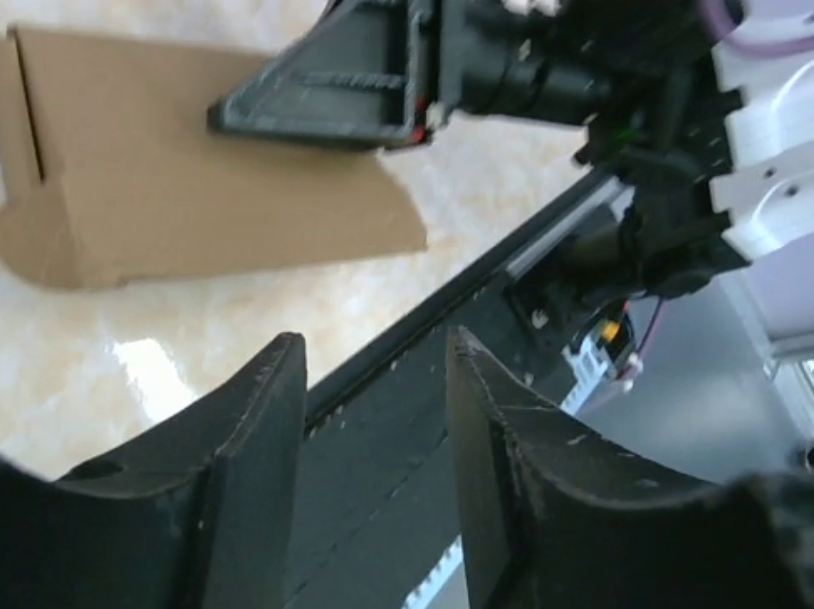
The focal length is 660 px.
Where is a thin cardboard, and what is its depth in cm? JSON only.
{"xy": [123, 192], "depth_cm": 26.2}
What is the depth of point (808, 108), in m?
0.328
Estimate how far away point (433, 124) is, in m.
0.292
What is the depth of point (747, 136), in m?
0.339
